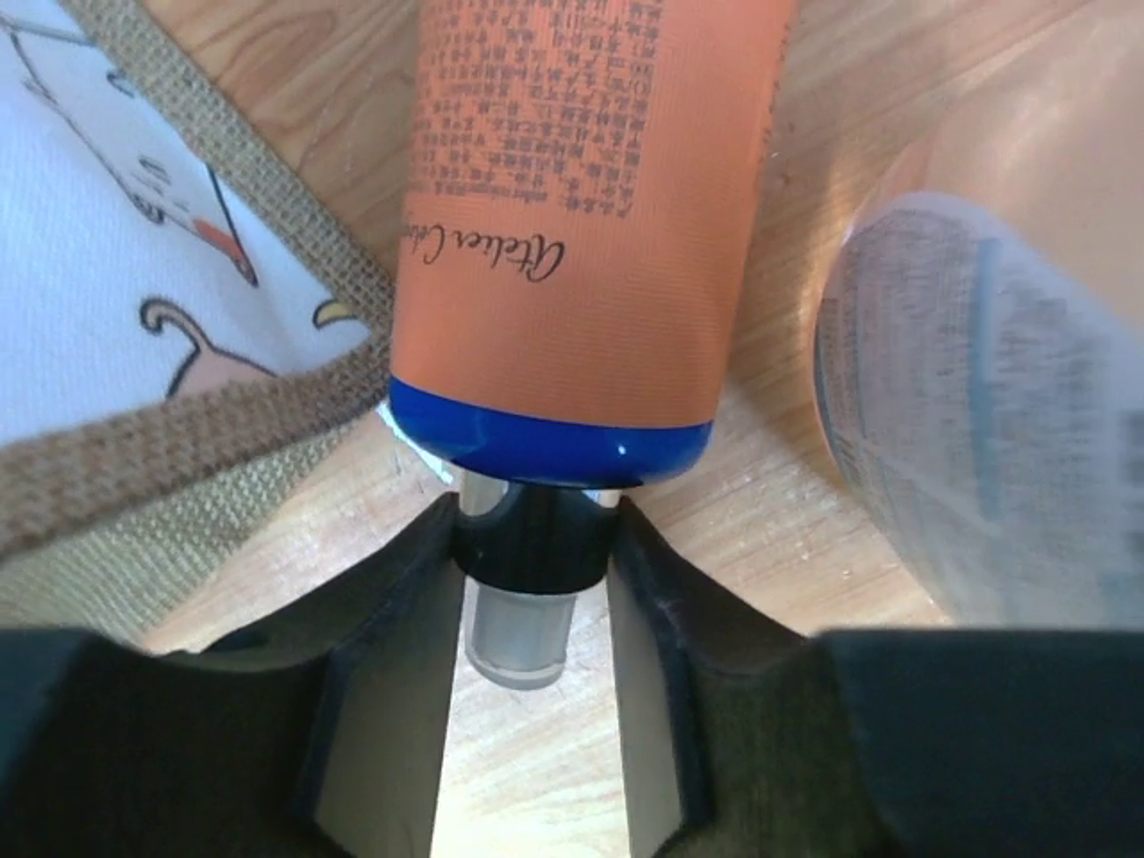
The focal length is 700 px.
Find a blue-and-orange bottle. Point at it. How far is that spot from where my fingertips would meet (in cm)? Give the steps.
Where the fingertips would meet: pixel (536, 516), depth ≈ 14.9 cm
Blue-and-orange bottle: pixel (572, 215), depth ≈ 9.7 cm
Forward = object depth - fingertip depth = 9.7 - 14.9 = -5.2 cm
Right of the fingertips ≈ 0.7 cm
Down from the fingertips ≈ -4.9 cm
Straight-line distance = √(forward² + right² + down²) = √((-5.2)² + 0.7² + (-4.9)²) = 7.2 cm
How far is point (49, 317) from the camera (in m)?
0.088
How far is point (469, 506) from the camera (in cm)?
12.3
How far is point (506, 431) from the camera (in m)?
0.104
